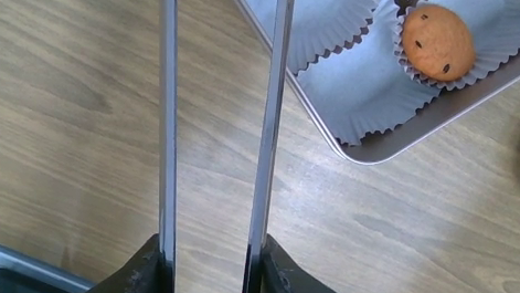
* **the tray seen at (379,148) offset from gripper (L/R):** right by 86 mm
* **the orange cookie seen at (437,41) left or right of hand:** right
* **forward gripper travel left to the tray:** 77 mm
* **TCP to the orange cookie seen at (437,41) along tool axis:** 116 mm
